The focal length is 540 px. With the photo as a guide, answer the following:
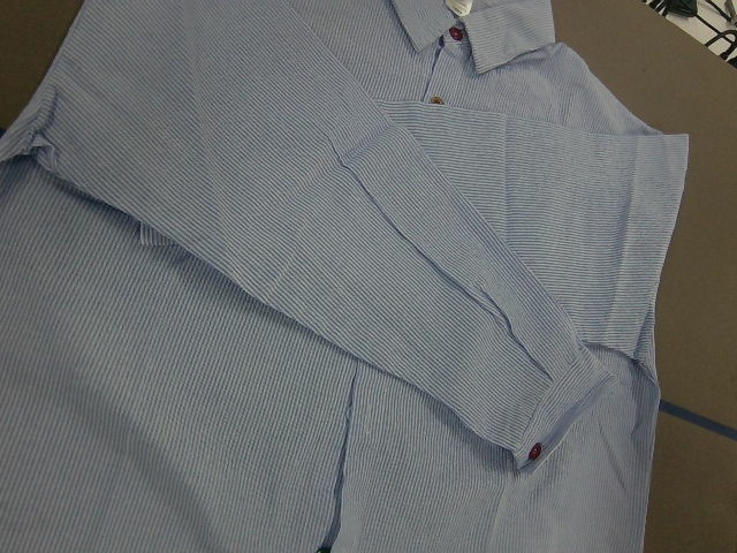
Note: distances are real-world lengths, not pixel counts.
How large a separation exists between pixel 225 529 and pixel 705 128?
23.42 inches

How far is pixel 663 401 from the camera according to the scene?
486 mm

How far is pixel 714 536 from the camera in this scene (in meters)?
0.483

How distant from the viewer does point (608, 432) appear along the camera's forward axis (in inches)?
17.91

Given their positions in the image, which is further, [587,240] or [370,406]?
[587,240]

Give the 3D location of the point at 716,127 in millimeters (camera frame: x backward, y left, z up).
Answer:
(-574, -375, 164)

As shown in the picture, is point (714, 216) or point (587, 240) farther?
point (714, 216)

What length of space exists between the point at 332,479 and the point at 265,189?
20.2cm

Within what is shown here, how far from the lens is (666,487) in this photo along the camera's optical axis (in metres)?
0.470

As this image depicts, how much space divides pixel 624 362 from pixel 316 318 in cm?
28.6

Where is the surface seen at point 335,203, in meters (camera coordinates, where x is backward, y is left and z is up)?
(-0.390, 0.024, 0.056)

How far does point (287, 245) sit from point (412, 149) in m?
0.129

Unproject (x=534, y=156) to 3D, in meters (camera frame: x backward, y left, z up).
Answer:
(-0.468, -0.145, 0.108)

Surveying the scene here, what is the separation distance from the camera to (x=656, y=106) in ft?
1.787

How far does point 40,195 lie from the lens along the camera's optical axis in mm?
321

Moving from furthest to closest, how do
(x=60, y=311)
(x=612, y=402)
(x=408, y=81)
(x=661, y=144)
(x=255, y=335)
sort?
(x=661, y=144) → (x=612, y=402) → (x=408, y=81) → (x=255, y=335) → (x=60, y=311)

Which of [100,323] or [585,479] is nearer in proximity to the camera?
[100,323]

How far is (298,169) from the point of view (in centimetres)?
38.2

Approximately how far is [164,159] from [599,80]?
41.3cm

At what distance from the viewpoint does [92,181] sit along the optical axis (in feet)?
1.077

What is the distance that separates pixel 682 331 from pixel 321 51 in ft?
1.354

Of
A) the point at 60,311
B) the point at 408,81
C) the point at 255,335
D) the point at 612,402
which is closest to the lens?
the point at 60,311

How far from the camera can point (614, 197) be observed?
49.4 centimetres
